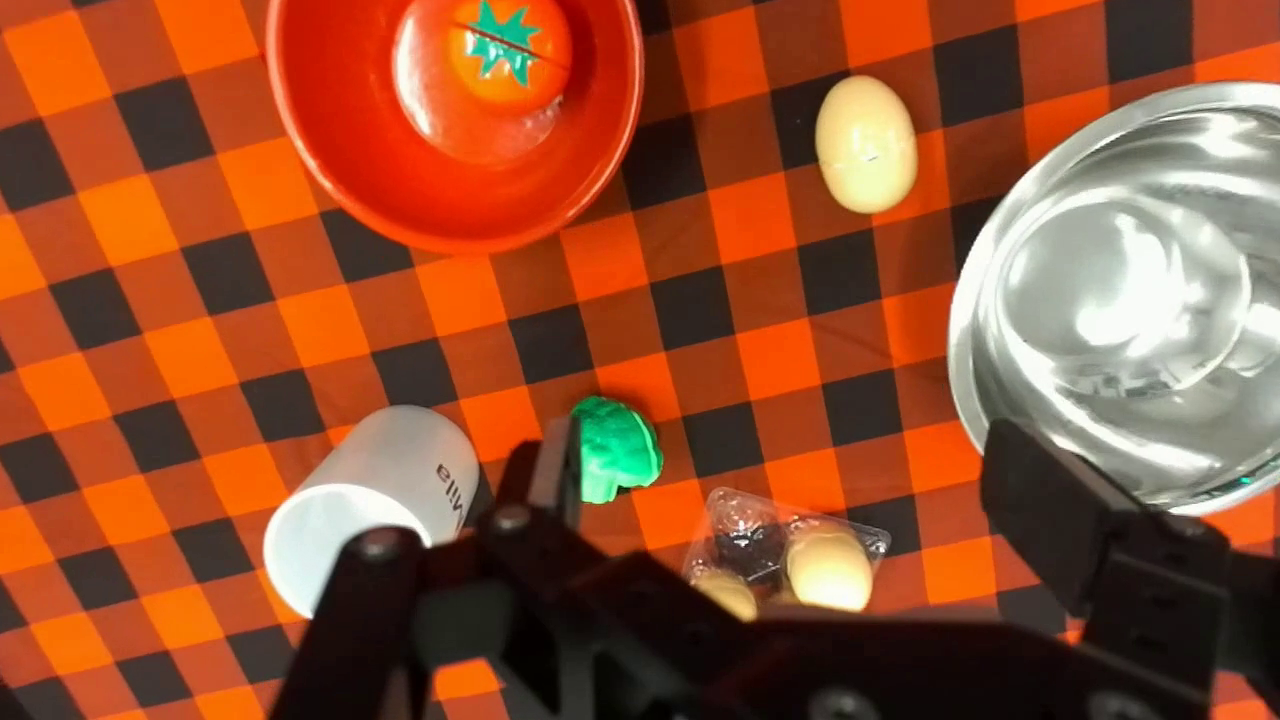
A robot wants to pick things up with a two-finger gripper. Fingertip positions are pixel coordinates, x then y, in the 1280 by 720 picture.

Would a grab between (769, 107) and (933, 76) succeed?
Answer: Yes

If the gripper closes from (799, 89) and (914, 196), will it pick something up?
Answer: No

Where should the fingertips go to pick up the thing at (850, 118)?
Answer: [[816, 206], [918, 106]]

